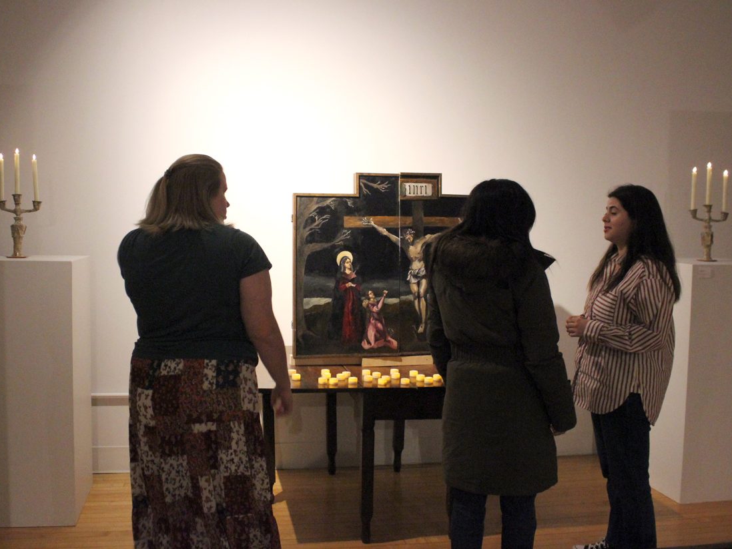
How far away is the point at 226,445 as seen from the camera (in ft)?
7.58

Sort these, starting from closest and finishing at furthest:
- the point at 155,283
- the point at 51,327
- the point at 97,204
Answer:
the point at 155,283
the point at 51,327
the point at 97,204

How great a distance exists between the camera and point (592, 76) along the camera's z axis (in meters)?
4.62

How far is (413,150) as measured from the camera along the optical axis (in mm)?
4435

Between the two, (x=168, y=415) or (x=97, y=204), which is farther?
(x=97, y=204)

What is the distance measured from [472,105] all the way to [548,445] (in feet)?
8.53

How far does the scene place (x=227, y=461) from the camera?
231 cm

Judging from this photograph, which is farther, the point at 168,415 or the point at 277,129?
the point at 277,129

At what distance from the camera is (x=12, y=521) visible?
11.7 feet

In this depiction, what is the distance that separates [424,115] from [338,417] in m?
1.87

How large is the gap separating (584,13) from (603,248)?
1439 mm

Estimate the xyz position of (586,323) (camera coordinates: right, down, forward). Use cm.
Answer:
(87, 19, 298)

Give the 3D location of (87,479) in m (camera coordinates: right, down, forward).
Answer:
(-1.45, 1.07, 3.92)

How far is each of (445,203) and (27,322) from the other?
7.15 feet

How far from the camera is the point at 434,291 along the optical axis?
2.50 m

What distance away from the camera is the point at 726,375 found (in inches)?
156

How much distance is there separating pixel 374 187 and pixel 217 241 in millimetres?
1907

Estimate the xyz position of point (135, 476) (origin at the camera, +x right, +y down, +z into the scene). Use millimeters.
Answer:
(-719, 632, 2352)

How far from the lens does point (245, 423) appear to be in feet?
7.69

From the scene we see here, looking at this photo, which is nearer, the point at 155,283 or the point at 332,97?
the point at 155,283

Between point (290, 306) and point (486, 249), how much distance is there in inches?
89.1

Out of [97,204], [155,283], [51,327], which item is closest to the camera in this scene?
[155,283]

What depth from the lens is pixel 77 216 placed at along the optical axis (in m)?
4.16
